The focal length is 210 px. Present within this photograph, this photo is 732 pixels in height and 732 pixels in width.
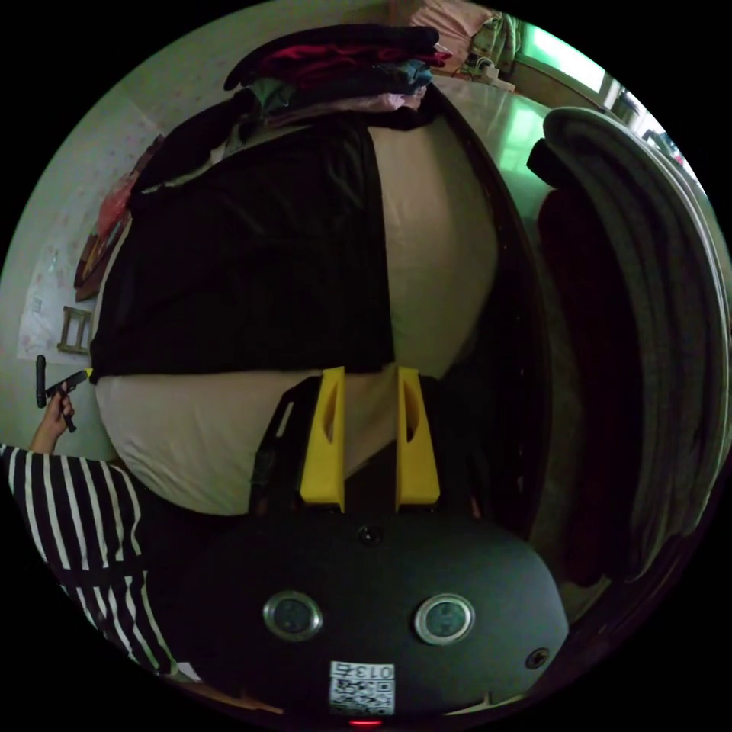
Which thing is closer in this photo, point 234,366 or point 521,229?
point 521,229

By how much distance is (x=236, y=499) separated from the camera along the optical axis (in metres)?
0.25

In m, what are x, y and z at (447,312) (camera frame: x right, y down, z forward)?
(0.088, -0.068, 0.221)

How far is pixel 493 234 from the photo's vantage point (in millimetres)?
217

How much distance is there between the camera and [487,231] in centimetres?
21.8

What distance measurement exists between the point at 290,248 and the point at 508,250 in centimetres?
27.1

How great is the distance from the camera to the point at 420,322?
0.22 metres

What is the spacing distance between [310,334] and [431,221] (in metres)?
0.21

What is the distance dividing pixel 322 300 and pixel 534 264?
228mm

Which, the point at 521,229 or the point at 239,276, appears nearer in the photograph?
the point at 521,229

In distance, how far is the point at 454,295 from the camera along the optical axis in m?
0.22

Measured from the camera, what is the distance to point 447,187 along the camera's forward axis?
0.23 m

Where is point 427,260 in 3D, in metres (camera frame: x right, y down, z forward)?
(0.069, -0.134, 0.226)

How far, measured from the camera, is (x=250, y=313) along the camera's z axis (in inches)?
9.48

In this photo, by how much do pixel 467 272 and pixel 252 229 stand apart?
30.9cm

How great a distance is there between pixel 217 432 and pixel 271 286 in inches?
8.46

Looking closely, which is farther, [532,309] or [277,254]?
[277,254]

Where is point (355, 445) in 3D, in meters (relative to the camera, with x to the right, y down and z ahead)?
(-0.015, 0.082, 0.235)

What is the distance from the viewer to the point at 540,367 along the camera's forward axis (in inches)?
6.35

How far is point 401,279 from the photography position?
0.23 m

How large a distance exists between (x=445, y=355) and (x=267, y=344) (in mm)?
206
